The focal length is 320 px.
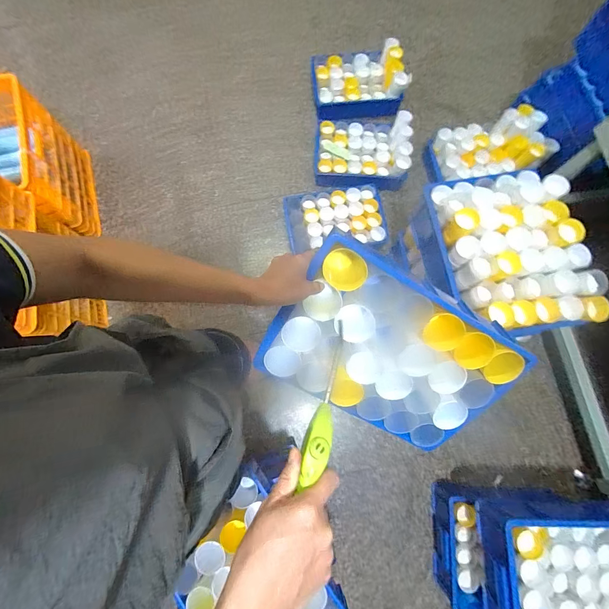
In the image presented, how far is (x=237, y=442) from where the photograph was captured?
0.482 metres

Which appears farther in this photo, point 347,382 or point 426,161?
point 426,161

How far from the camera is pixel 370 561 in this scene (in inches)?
44.33

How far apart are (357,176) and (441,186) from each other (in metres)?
0.525

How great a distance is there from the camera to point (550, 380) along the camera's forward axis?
125.1 centimetres

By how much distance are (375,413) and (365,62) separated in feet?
5.059

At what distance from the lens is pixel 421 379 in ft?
1.759

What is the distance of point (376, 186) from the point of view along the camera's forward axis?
4.528 feet

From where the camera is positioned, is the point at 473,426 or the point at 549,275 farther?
the point at 473,426

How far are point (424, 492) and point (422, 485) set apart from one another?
23mm

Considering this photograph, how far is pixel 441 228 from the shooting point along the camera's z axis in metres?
0.887

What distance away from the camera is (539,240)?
2.666ft

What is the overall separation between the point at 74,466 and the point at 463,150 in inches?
60.28

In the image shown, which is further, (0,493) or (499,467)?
(499,467)

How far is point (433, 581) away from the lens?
3.612ft

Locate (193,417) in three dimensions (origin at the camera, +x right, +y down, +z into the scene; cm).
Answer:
(-14.1, 14.4, 40.5)

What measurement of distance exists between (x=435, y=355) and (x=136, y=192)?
4.616 ft

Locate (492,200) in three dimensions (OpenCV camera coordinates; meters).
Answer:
(0.492, -0.272, 0.834)

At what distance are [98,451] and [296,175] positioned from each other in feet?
4.599

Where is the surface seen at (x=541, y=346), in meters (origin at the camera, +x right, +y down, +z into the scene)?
(0.947, 0.169, 1.272)

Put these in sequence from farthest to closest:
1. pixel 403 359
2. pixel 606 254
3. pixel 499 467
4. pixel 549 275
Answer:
pixel 606 254
pixel 499 467
pixel 549 275
pixel 403 359

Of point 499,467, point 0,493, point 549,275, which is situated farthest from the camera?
point 499,467

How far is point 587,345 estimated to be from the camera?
135.4 cm
